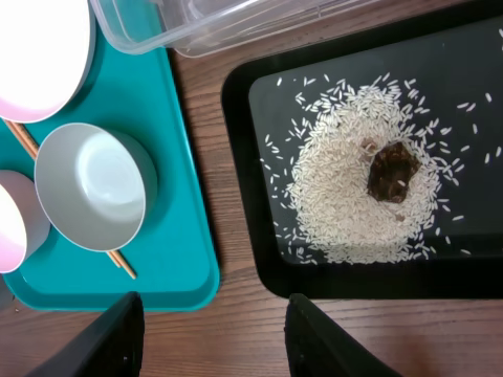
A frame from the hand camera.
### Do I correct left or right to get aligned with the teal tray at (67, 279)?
Left

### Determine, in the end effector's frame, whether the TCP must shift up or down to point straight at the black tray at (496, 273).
Down

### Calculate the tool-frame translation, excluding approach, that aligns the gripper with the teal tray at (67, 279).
0.181 m left and 0.205 m down

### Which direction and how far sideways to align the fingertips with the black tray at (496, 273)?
0.201 m right

